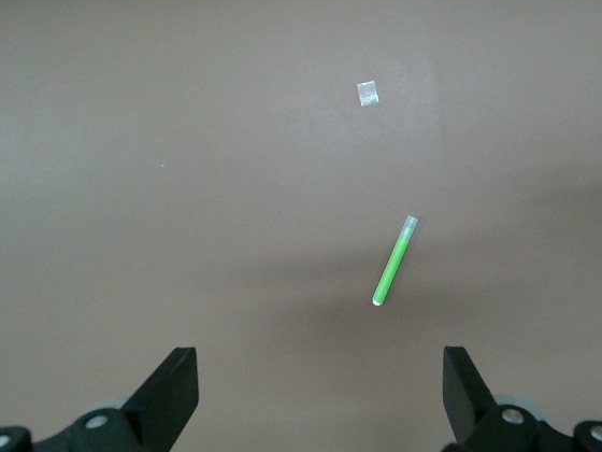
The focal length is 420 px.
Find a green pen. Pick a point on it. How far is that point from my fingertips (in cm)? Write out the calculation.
Where the fingertips would meet: at (321, 356), depth ≈ 16.4 cm
Green pen: at (404, 237), depth ≈ 57.0 cm
Ahead = object depth − fingertip depth = 57.0 − 16.4 = 40.6 cm
Right of the fingertips ≈ 8.9 cm
Down from the fingertips ≈ -0.9 cm
Distance = √(ahead² + right² + down²) = √(40.6² + 8.9² + (-0.9)²) = 41.6 cm
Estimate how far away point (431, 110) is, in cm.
55.7
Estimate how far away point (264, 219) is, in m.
0.584
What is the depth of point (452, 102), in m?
0.554
